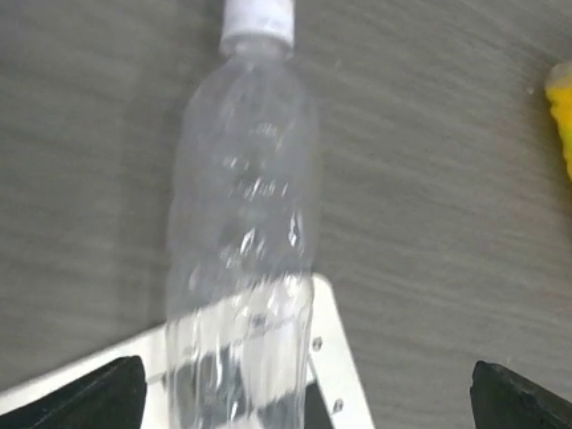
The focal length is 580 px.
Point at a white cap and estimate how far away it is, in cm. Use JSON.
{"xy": [243, 19], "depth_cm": 23.5}
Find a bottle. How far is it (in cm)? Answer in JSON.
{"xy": [243, 222], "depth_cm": 23.1}
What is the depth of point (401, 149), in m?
0.315
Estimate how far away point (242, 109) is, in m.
0.231
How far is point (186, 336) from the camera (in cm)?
23.7
